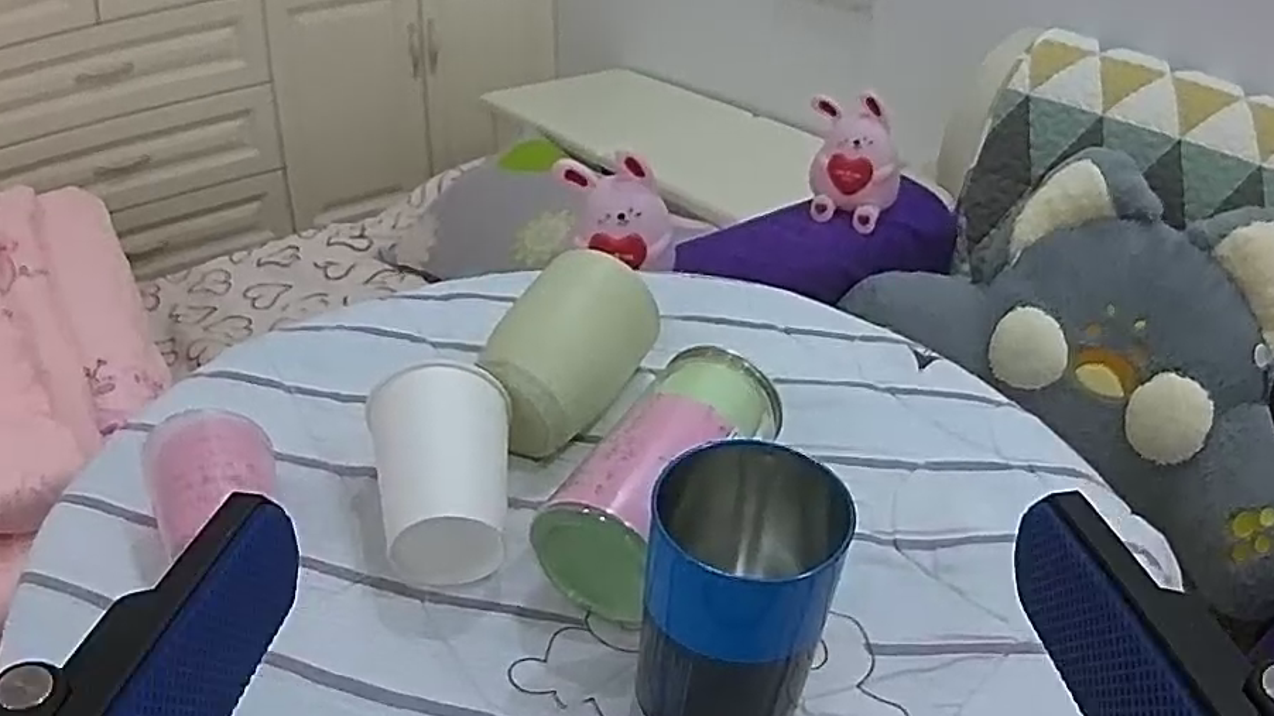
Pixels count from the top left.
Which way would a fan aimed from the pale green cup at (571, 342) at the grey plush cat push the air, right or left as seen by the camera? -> right
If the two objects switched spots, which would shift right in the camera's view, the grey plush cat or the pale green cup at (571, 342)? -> the pale green cup
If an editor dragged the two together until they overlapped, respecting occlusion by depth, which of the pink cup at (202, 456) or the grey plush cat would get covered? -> the grey plush cat
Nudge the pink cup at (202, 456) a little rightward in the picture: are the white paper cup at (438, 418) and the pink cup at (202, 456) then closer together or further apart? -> closer together
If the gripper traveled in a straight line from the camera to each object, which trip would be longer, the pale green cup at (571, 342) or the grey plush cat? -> the grey plush cat
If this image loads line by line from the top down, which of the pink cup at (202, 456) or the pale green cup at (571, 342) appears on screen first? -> the pale green cup
